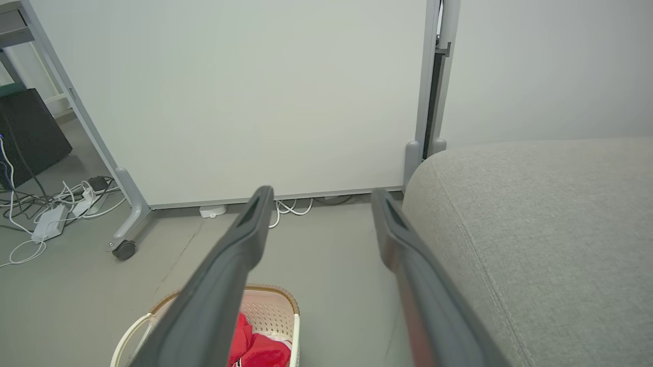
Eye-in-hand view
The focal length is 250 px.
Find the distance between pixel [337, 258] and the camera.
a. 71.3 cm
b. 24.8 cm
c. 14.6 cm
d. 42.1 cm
a
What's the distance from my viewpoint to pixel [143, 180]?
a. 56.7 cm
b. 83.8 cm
b
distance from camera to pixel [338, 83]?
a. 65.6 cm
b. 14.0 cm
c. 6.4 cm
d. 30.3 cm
a
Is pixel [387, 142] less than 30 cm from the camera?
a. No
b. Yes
a
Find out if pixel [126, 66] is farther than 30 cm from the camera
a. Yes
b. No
a
